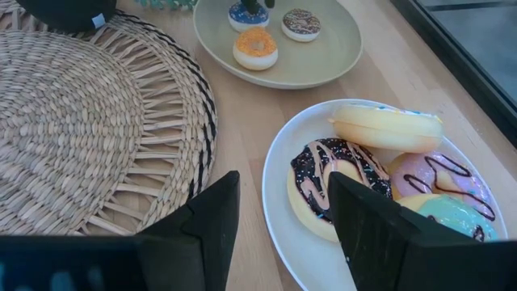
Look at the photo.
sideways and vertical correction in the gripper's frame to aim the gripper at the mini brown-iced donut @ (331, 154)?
Right by 4.8 cm, down by 2.5 cm
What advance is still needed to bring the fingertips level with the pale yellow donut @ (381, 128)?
8.6 cm
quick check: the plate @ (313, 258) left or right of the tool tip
Right
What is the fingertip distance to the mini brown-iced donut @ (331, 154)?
11.1 cm
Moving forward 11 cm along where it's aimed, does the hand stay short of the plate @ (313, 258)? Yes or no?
No
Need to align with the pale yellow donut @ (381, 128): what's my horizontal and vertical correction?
Right by 7.9 cm, up by 0.0 cm
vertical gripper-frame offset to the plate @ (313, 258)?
Down by 8.7 cm
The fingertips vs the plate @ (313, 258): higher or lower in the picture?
Higher
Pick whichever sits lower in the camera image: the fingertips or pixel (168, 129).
The fingertips
